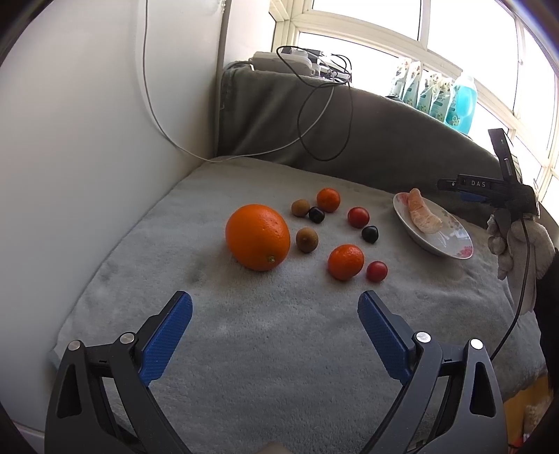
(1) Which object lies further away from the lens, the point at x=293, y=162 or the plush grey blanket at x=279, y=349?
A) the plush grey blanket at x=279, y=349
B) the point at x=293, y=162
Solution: B
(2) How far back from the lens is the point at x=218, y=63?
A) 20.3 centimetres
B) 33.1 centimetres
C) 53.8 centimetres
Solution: B
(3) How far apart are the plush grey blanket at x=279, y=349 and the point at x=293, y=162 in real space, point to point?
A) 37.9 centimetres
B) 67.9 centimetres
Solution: A
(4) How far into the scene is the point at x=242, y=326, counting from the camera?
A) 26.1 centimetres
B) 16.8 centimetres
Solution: B
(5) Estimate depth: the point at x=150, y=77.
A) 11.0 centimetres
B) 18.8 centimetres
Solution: B
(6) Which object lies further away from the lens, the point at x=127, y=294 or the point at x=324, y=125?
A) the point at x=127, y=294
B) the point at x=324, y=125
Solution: B
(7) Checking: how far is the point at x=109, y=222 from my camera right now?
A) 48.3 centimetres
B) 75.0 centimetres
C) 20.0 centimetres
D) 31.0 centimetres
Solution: C
